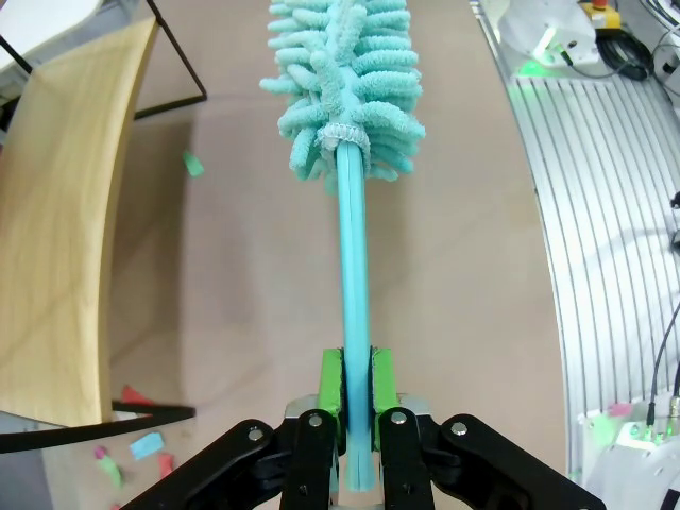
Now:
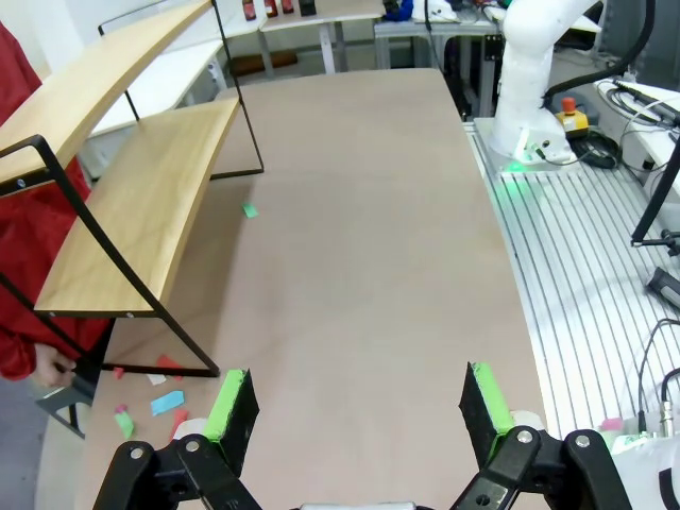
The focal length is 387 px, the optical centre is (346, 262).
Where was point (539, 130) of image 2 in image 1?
[566, 29]
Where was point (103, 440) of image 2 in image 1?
[95, 485]
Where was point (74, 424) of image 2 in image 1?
hidden
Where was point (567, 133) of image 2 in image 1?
[596, 31]
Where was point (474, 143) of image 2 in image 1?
[483, 32]
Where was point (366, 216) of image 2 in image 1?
hidden
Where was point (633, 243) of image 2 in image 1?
[673, 205]
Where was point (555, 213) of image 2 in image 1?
[580, 135]
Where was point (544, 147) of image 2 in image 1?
[570, 48]
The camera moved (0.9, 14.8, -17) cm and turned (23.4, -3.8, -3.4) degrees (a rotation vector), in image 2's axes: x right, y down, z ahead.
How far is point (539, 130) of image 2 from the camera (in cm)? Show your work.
In image 1: (566, 29)
Lens distortion: too large to triangulate
Estimated depth ≈ 79.0 cm
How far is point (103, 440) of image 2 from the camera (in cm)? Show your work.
In image 1: (95, 485)
Lens distortion: too large to triangulate
Estimated depth ≈ 41.0 cm
